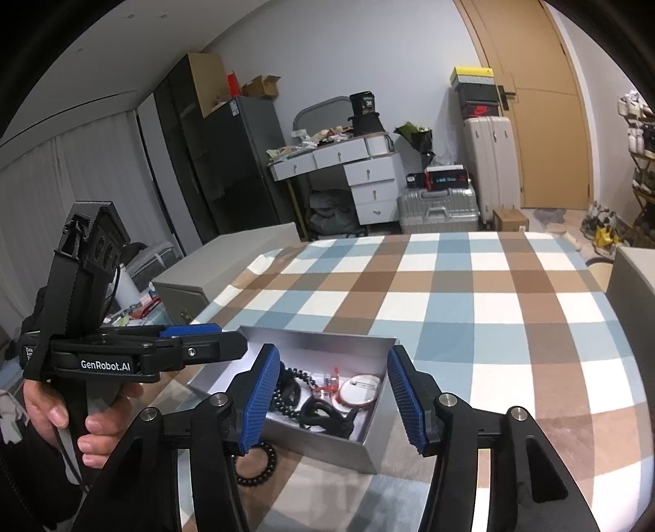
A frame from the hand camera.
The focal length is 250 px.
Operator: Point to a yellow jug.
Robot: Not found
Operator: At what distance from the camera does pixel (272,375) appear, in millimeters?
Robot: 105
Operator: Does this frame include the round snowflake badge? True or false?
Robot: False
